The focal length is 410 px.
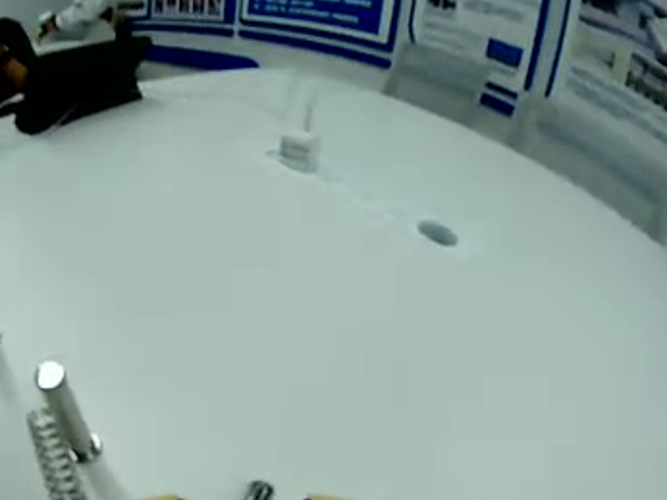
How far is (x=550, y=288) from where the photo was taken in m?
0.356

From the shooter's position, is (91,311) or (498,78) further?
(498,78)

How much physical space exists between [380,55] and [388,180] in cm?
190.6

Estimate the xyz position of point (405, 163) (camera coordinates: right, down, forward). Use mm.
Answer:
(100, -118, 538)

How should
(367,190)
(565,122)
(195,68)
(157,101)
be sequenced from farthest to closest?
(195,68), (565,122), (157,101), (367,190)

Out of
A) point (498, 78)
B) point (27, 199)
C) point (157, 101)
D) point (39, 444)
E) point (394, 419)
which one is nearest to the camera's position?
point (39, 444)

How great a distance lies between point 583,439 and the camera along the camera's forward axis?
0.693ft

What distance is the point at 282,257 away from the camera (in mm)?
295

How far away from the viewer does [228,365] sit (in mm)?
203

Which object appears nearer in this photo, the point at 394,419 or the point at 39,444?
the point at 39,444

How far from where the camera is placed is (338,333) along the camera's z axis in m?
0.242

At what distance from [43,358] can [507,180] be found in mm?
639

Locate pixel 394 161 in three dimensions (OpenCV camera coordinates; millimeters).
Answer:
(83, -118, 531)

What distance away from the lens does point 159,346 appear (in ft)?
0.662

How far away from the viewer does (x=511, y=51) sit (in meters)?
1.647

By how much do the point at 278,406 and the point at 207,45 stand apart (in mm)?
3221

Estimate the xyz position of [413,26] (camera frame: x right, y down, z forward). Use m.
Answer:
(0.472, -1.175, 1.887)

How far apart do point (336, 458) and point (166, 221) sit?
0.744ft

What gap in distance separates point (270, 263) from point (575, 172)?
774 millimetres

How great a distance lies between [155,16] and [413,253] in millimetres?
3719

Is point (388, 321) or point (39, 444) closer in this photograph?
point (39, 444)

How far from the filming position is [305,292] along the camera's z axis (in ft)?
0.878

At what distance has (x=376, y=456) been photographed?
0.177 meters
